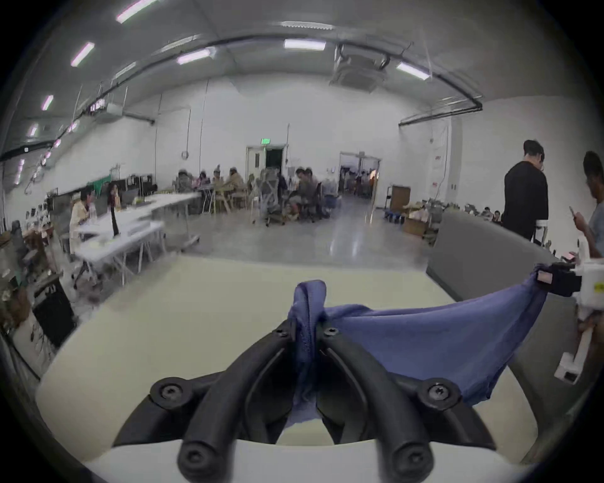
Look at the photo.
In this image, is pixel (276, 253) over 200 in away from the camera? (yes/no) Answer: No
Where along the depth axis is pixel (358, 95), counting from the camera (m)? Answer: From the lens, pixel (358, 95) is about 5.213 m away.
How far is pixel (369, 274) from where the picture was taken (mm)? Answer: In this image, the depth of pixel (369, 274) is roughly 1097 mm.
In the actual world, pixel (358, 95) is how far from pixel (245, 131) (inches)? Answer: The real-world distance between pixel (358, 95) and pixel (245, 131) is approximately 181.9 in.
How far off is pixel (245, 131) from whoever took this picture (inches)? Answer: The estimated depth of pixel (245, 131) from the camera is 222.3 in.
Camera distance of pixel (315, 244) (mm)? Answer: The range from the camera to pixel (315, 244) is 3013 mm.
